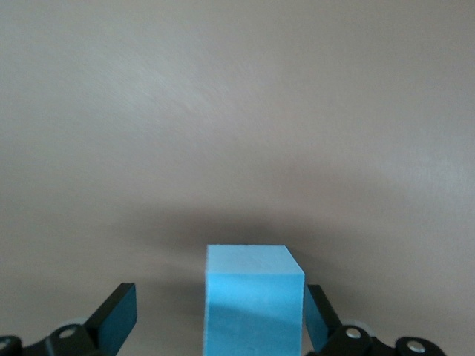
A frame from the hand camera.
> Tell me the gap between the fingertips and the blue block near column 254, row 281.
Roughly 2.0 centimeters.
